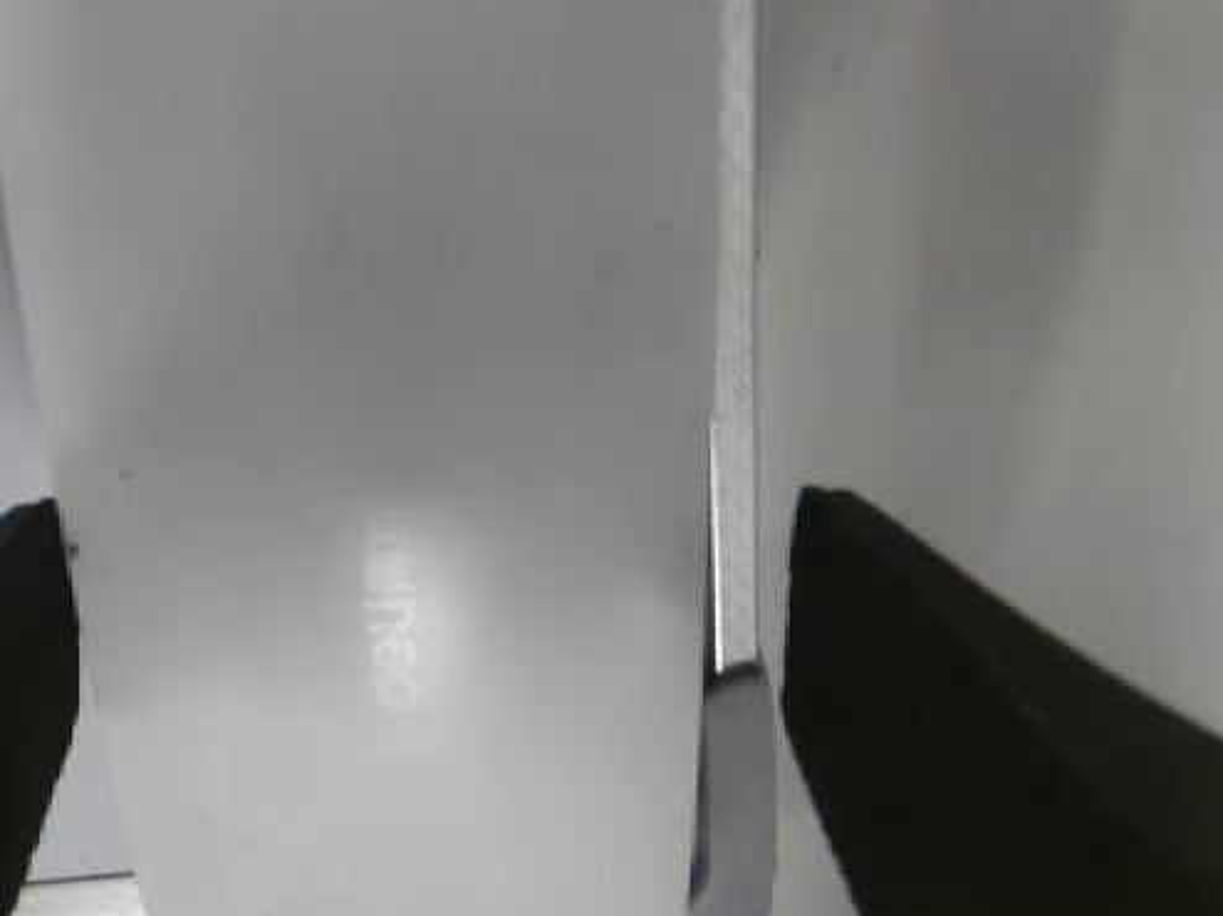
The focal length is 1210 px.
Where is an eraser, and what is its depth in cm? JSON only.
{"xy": [365, 243], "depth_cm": 10.5}
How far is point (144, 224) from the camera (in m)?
0.103
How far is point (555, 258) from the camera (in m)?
0.107
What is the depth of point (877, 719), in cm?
9.9
